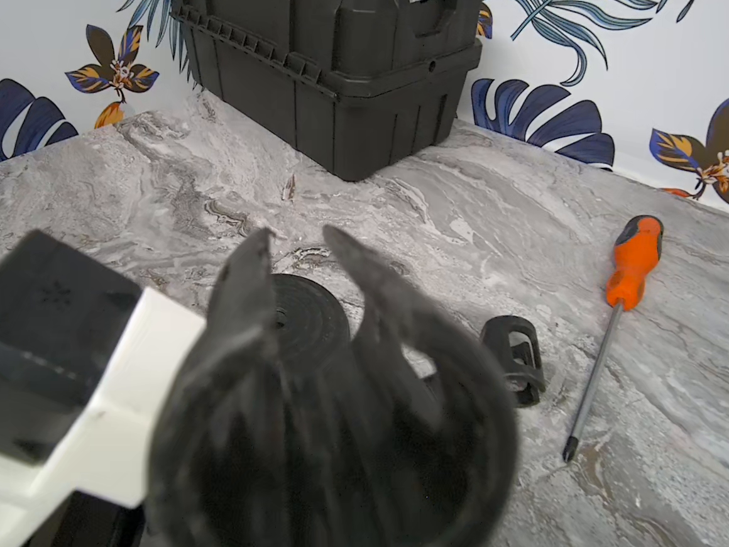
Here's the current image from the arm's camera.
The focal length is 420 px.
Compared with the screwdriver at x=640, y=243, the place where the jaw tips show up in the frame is lower.
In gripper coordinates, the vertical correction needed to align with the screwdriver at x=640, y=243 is 6.3 centimeters down.
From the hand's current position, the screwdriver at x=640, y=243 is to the right.
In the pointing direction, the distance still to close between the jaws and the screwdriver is 26.9 centimeters.
